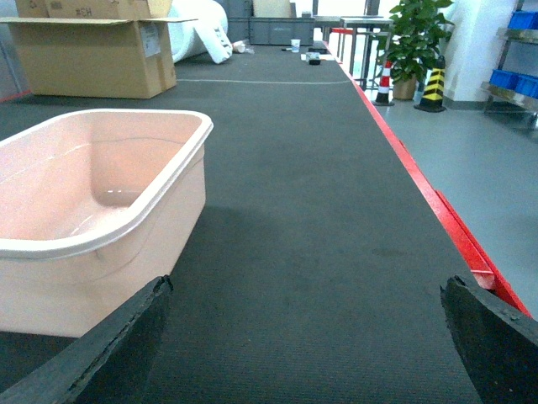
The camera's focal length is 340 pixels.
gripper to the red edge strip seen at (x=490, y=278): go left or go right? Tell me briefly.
Right, as far as I can tell.
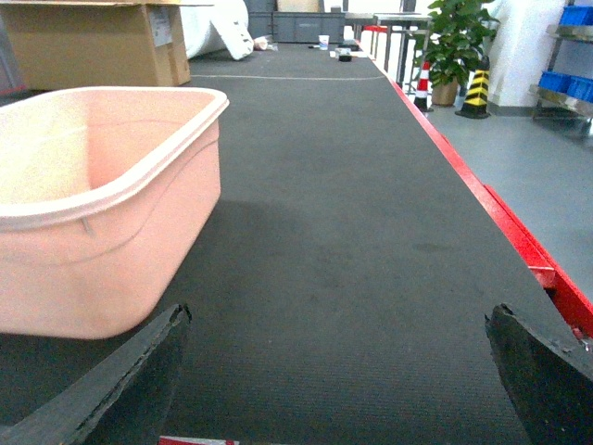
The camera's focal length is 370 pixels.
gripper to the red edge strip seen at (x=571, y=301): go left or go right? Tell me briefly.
Right, as far as I can tell.
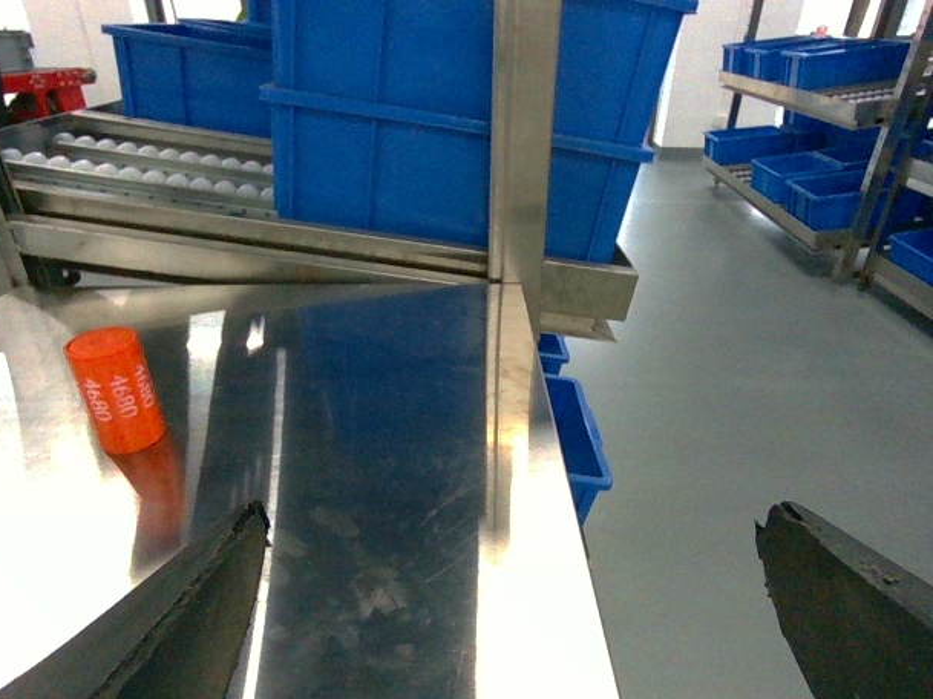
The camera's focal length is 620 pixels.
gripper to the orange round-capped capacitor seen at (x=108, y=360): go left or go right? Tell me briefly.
Left, as far as I can tell.
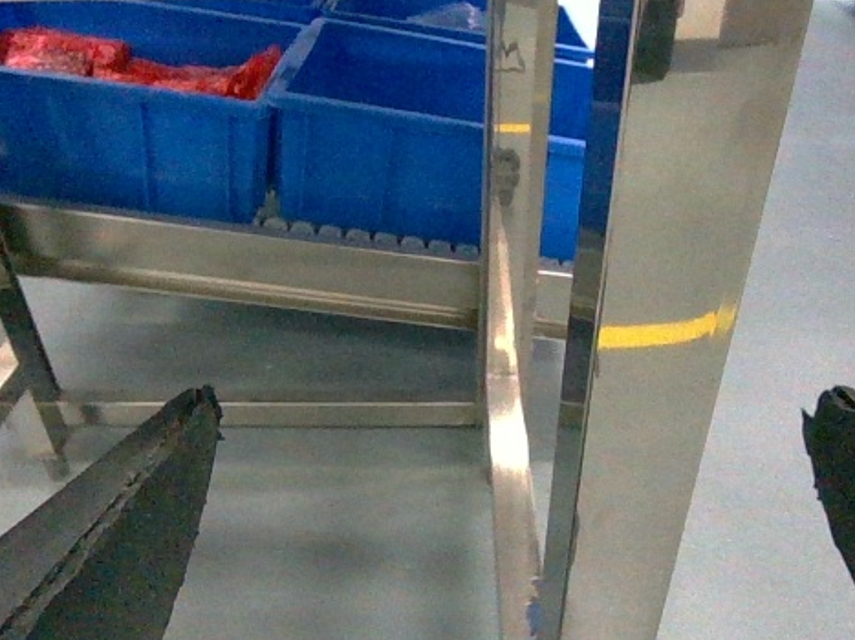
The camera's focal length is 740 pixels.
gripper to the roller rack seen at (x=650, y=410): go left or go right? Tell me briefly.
Right, as far as I can tell.
